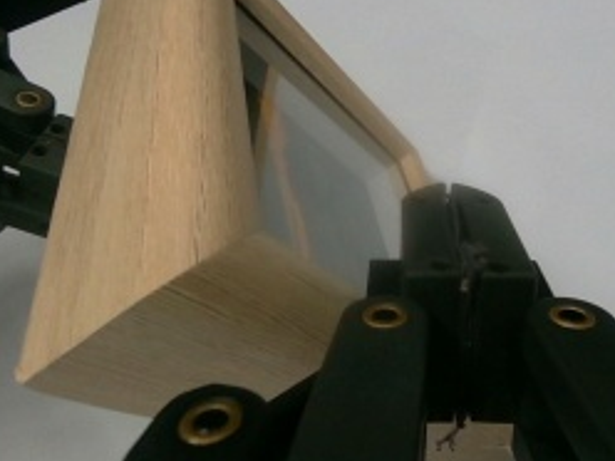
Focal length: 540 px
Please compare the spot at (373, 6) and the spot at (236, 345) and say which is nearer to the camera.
The spot at (236, 345)
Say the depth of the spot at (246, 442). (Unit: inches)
Approximately 2.2in
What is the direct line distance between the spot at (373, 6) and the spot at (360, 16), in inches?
Approximately 0.5in
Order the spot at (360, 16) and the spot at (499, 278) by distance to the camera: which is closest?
The spot at (499, 278)
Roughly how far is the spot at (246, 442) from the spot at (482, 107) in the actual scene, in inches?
Approximately 8.8in
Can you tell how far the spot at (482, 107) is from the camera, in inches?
Approximately 9.6in
